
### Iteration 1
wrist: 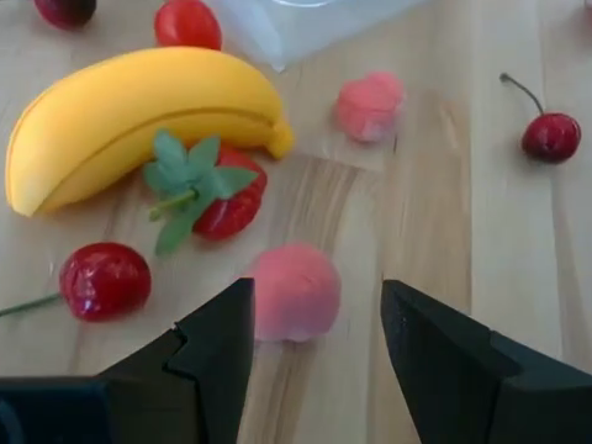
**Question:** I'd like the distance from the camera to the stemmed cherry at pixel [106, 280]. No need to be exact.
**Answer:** 113 mm

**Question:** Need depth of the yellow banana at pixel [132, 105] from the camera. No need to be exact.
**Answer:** 119 mm


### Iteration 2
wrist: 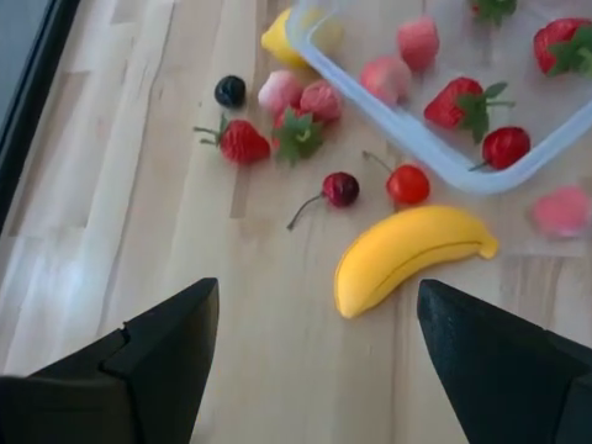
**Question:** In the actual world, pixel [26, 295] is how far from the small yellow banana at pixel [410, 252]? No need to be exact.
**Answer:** 308 mm

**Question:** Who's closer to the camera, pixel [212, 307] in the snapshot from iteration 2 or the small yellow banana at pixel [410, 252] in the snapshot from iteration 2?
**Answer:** Pixel [212, 307] in the snapshot from iteration 2

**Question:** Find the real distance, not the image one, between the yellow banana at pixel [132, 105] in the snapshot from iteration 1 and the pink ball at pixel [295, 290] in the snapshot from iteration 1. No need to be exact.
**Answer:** 78 mm

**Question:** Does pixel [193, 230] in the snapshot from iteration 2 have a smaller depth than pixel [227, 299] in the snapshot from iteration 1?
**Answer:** No

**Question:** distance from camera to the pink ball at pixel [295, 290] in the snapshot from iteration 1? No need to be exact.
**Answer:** 134 mm

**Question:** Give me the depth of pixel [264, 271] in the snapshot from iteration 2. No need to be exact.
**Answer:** 269 mm

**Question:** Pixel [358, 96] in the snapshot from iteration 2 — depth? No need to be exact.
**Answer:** 212 mm

